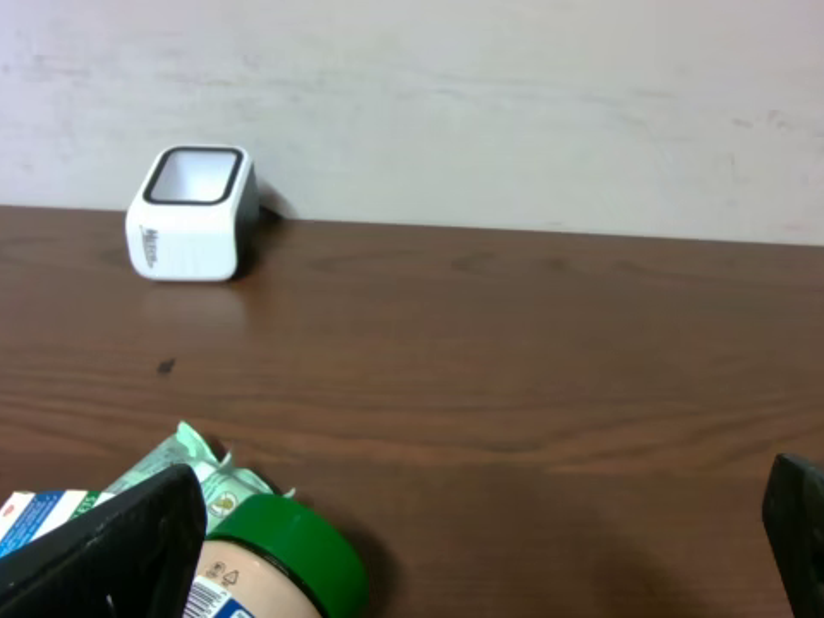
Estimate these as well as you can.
<question>What lateral offset separates the jar at x=278, y=565 from the gripper's fingertips? In cm, please. A rough figure will do.</question>
<answer>7 centimetres to the left</answer>
<question>How far should I advance the hand so its fingertips are level with the jar at x=278, y=565? In cm, please. A rough figure will do.</question>
<answer>7 centimetres</answer>
<question>In the wrist camera's image, what's the vertical gap between the jar at x=278, y=565 and the gripper's pointing direction? In cm, please. A rough figure will do.</question>
<answer>9 centimetres down</answer>
